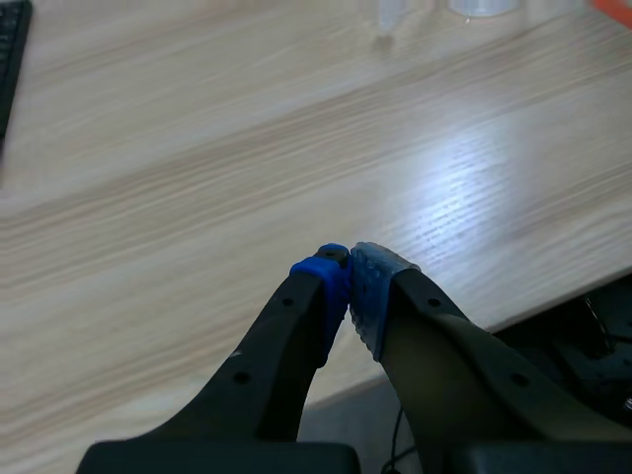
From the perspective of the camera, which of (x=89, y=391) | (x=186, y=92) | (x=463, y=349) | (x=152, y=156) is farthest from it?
(x=186, y=92)

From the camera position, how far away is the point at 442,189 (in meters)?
0.240

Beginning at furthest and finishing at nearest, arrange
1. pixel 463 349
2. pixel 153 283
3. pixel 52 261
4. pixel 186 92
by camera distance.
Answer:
1. pixel 186 92
2. pixel 52 261
3. pixel 153 283
4. pixel 463 349

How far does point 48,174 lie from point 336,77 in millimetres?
240

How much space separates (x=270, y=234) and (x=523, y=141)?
0.175m

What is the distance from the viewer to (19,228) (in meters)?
0.276

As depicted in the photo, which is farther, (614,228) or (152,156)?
(152,156)

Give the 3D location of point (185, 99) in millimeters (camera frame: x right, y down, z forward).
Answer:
(-113, -124, 327)

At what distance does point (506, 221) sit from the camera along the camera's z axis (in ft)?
0.729

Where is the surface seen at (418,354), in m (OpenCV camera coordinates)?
(0.022, 0.024, 0.086)

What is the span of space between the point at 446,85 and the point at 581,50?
0.337 feet

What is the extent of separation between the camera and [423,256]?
219 mm

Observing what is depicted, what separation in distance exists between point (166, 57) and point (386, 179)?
10.16 inches

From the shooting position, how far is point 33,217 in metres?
0.279

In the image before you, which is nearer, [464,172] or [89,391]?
[89,391]

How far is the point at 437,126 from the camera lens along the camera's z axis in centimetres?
26.8

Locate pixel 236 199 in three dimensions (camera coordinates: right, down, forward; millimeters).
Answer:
(-55, -31, 260)

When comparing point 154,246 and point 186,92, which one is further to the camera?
point 186,92

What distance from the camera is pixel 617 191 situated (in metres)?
0.222

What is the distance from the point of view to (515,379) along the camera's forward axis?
0.065 m

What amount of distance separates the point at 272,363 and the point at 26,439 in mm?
208

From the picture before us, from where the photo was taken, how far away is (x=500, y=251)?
0.214m
